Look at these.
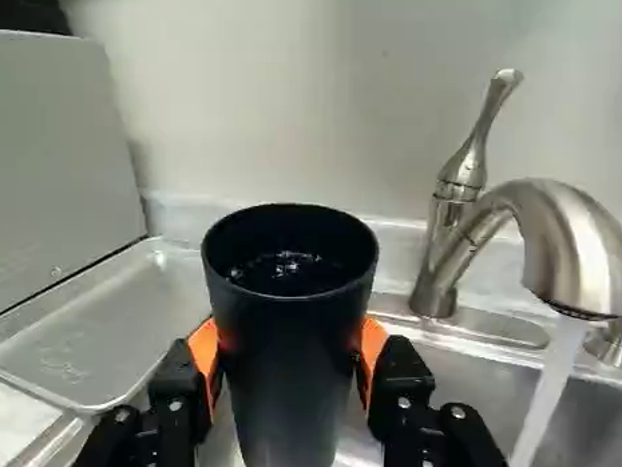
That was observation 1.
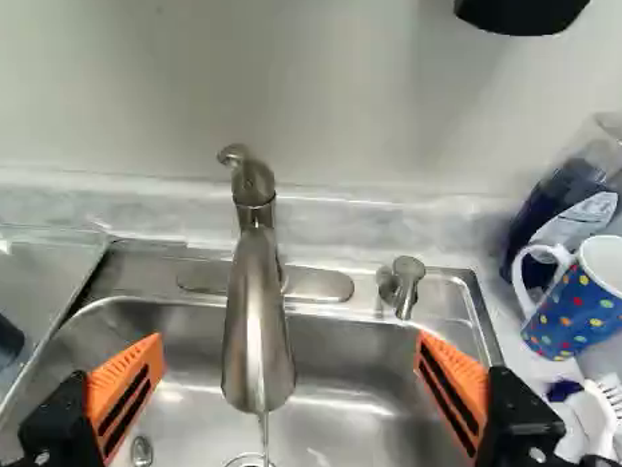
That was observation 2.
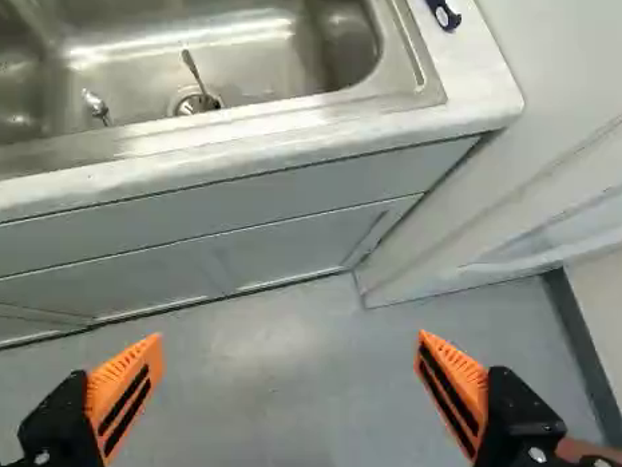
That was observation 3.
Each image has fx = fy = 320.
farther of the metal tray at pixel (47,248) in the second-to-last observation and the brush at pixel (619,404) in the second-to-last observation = metal tray
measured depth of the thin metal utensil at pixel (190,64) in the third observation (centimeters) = 62.4
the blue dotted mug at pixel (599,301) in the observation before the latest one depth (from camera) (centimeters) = 31.6
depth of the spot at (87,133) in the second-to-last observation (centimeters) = 42.8
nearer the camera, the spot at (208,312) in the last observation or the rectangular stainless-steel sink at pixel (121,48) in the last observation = rectangular stainless-steel sink at pixel (121,48) in the last observation
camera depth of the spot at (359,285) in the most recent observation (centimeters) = 116.1
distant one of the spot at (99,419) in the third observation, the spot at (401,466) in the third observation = spot at (401,466) in the third observation
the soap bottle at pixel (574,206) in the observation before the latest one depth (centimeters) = 35.1
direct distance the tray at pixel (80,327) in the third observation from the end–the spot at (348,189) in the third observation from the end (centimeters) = 41.0
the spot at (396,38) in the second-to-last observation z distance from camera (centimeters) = 34.6
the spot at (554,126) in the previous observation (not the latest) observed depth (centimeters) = 41.0
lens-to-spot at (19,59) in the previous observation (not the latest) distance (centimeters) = 36.4
